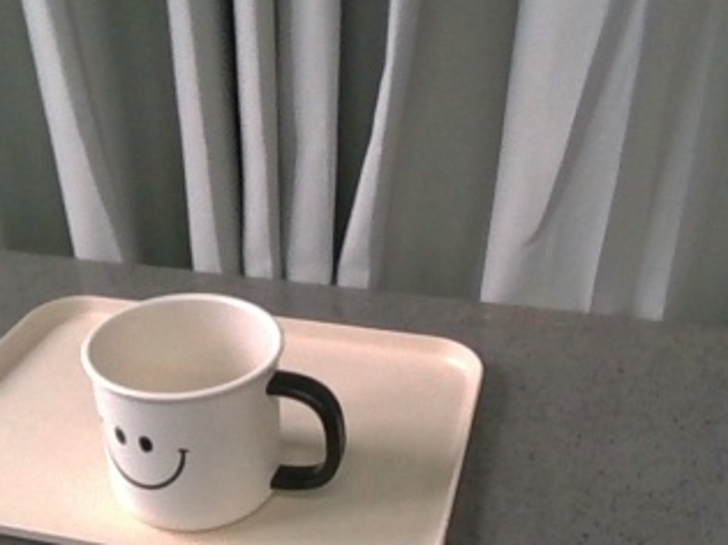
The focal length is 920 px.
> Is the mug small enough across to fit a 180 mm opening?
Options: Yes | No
Yes
